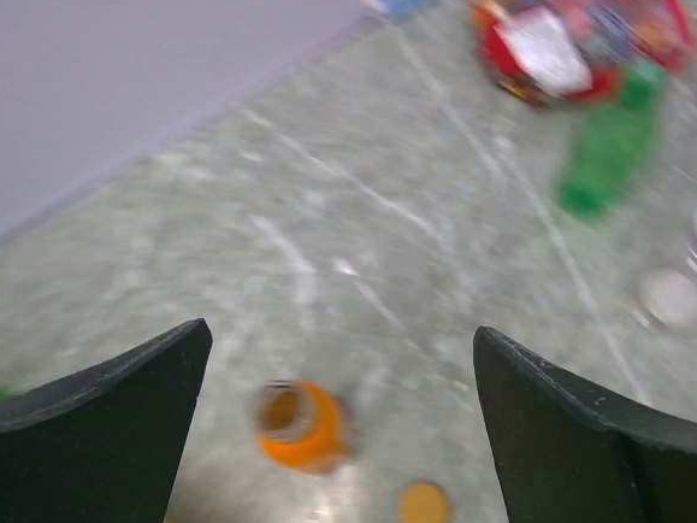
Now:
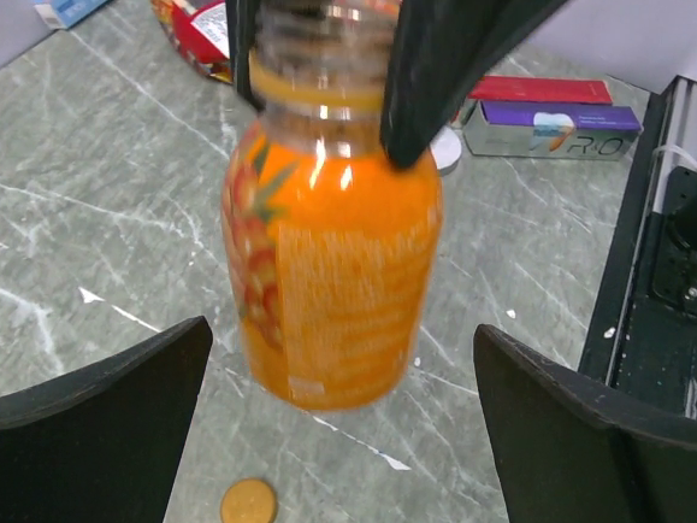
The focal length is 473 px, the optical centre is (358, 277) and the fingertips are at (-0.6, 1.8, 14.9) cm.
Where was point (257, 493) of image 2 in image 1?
[432, 499]
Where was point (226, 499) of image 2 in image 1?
[406, 491]
